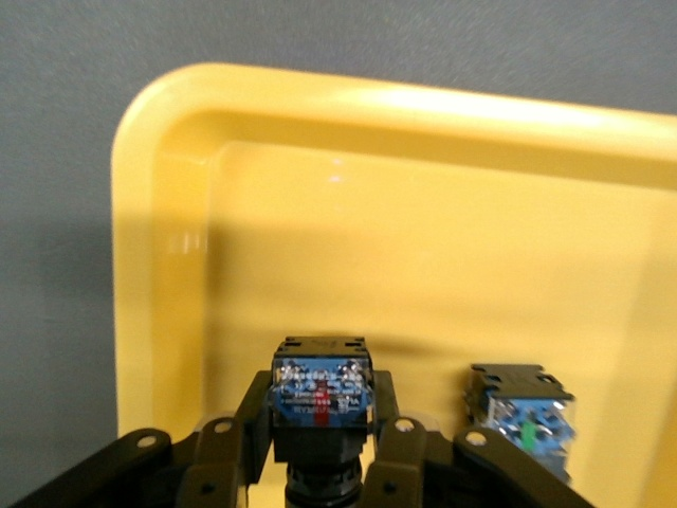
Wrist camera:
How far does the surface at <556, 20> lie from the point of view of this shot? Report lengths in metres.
Approximately 0.155 meters.
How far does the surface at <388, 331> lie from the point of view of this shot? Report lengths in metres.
Approximately 0.181 meters.
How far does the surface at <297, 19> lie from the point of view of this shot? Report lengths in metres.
Approximately 0.156 meters.
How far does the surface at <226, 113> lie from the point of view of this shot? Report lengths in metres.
Approximately 0.137 meters.
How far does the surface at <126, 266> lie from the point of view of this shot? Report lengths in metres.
Approximately 0.144 meters.
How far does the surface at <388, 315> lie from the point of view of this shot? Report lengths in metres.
Approximately 0.180 meters.
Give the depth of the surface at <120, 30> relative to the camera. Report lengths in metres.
Approximately 0.158 meters.
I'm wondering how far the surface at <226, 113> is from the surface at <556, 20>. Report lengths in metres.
Approximately 0.129 meters.
